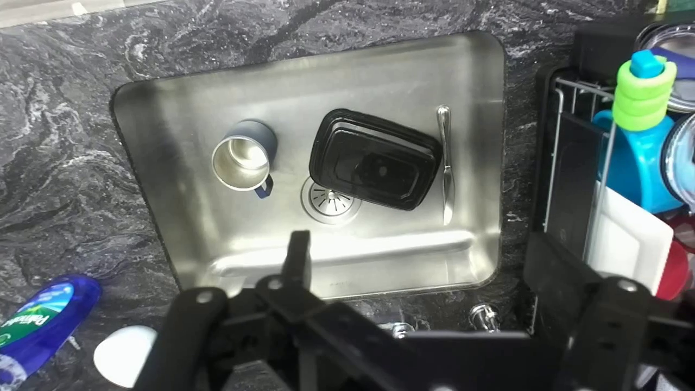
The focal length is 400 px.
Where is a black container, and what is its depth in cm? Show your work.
Position in the image: (375, 158)
Opposite edges: (314, 140), (433, 178)
Size in pixels = sqrt((433 - 314)^2 + (178 - 140)^2) = 125 px
Physical size: about 21.9 cm
Depth = focal length * physical size / size in pixels = 400 * 21.9 / 125 = 70.1 cm
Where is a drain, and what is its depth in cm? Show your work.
Position in the image: (332, 207)
Opposite edges: (301, 194), (352, 216)
Size in pixels = sqrt((352 - 301)^2 + (216 - 194)^2) = 56 px
Physical size: about 10.9 cm
Depth = focal length * physical size / size in pixels = 400 * 10.9 / 56 = 77.9 cm
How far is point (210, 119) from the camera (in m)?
0.70
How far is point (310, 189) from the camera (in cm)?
76.0
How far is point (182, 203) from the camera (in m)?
0.74
